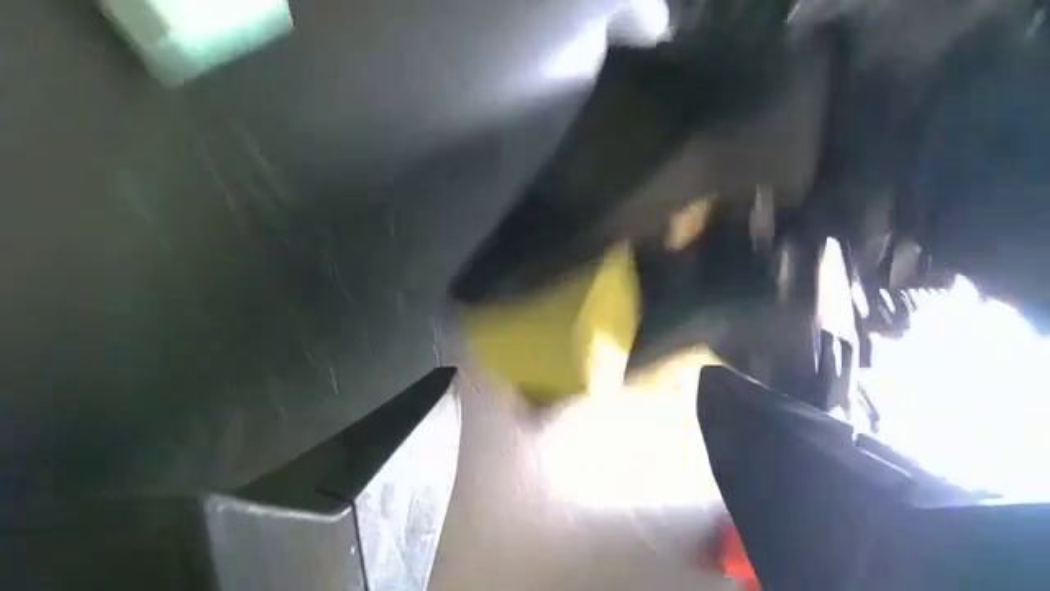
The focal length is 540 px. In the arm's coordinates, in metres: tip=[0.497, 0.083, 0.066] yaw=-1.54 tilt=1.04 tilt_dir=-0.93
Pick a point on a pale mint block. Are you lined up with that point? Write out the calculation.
Pale mint block: at (187, 35)
Where the gripper would land if lowered straight down: (372, 386)
Gap right in the image ≈ -0.060 m
Gap up in the image ≈ 0.066 m
Image right, in the arm's axes = (cos(yaw), sin(yaw)) = (cos(-1.54), sin(-1.54)) = (0.031, -1.000)
Image up, in the arm's axes = (-sin(yaw), cos(yaw)) = (1.000, 0.031)
Move = gap right × image right + gap up × image up = -0.060 × (0.031, -1.000) + 0.066 × (1.000, 0.031) = (0.064, 0.062) m
Goal = tip + move = (0.497, 0.083) + (0.064, 0.062) = (0.561, 0.145) m
Length of the move = √(0.064² + 0.062²) = 0.089 m
Lined up (within 0.02 m)? 0.089 ≥ 0.02, so no
